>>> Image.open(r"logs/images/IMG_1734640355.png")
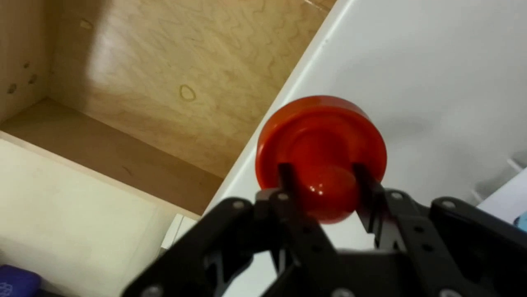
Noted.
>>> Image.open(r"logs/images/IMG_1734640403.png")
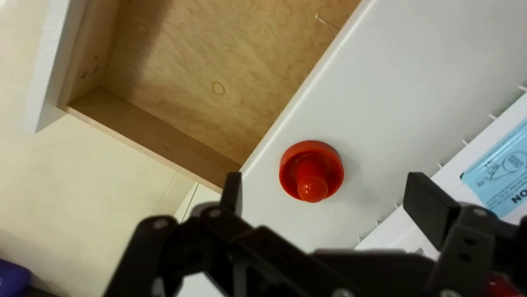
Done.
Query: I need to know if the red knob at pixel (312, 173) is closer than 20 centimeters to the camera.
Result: no
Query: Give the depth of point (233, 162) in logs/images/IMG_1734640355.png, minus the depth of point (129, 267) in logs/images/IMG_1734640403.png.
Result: 37.8 centimeters
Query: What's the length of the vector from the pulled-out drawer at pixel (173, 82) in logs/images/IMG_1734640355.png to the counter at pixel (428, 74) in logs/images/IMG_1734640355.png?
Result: 30.5 centimeters
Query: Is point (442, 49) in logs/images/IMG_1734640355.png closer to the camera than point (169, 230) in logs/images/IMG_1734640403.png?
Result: no
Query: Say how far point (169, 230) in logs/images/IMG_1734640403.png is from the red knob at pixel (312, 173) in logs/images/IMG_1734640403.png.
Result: 23.8 centimeters
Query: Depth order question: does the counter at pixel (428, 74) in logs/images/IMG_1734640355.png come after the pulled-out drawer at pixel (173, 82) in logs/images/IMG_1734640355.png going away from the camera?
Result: no
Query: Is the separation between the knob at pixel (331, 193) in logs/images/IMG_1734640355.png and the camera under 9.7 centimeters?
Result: no
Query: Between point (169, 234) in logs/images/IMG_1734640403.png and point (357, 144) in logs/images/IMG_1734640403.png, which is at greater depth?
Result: point (357, 144) in logs/images/IMG_1734640403.png
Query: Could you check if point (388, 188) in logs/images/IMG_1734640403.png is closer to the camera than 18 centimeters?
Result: no
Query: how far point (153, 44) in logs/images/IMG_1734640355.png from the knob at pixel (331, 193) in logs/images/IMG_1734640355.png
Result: 32.2 centimeters
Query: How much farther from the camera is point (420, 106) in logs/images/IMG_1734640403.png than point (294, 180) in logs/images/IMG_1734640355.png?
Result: 17.3 centimeters
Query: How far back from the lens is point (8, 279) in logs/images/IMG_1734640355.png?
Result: 180.3 centimeters
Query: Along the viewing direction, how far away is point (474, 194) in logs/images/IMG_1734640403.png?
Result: 27.5 centimeters
